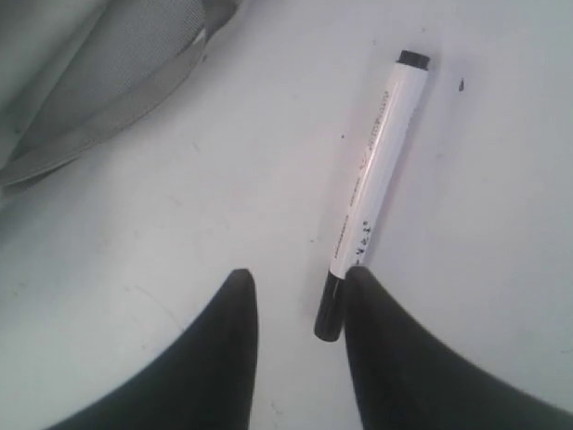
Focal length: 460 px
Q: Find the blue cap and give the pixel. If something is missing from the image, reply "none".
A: none
